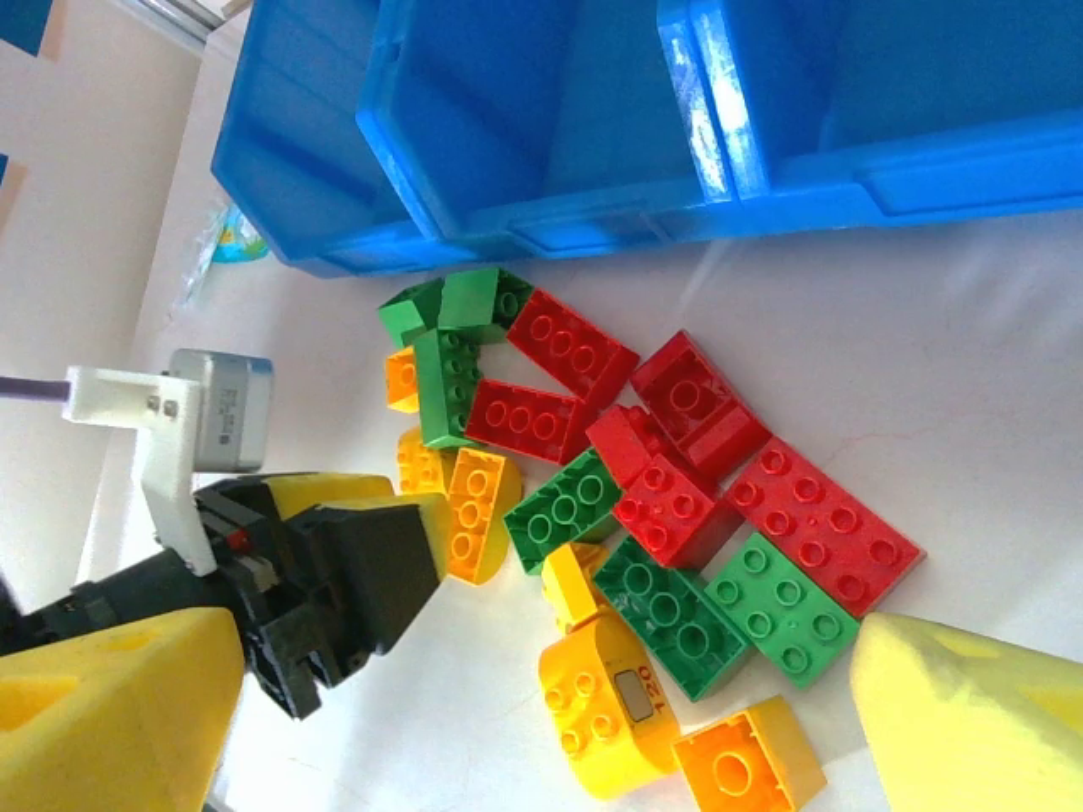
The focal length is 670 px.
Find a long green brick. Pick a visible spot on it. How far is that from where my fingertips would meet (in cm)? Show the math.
Where the fingertips would meet: at (547, 643), depth ~ 9.4 cm
Long green brick: at (569, 508), depth ~ 30.7 cm
Forward = object depth - fingertip depth = 30.7 - 9.4 = 21.3 cm
Right of the fingertips ~ 1.3 cm
Down from the fingertips ~ 1.3 cm
Total distance = sqrt(forward**2 + right**2 + down**2) = sqrt(21.3**2 + 1.3**2 + 1.3**2) = 21.4 cm
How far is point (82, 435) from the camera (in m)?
0.68
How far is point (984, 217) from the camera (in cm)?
22.3
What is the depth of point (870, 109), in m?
0.27
